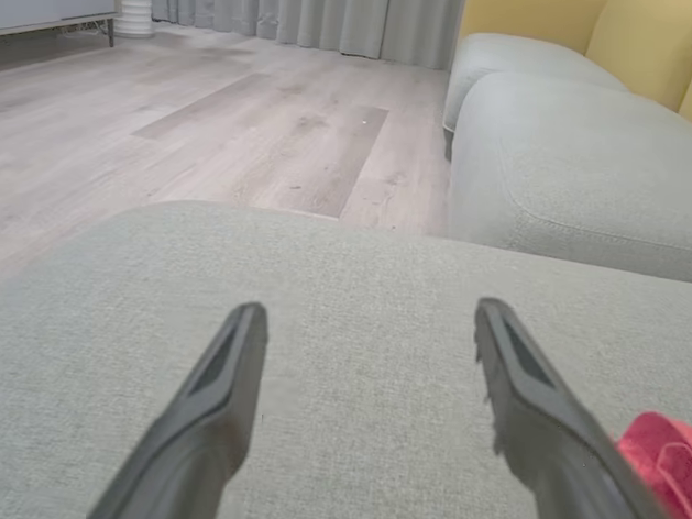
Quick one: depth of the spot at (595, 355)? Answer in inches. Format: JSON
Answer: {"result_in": 13.1}
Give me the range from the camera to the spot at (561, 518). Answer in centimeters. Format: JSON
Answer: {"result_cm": 6.6}
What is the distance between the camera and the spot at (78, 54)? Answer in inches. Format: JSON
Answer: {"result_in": 102.5}
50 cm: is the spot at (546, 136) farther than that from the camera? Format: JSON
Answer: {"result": true}
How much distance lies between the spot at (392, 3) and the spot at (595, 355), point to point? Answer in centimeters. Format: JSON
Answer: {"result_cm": 365.9}
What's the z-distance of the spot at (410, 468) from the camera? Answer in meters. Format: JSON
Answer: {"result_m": 0.244}
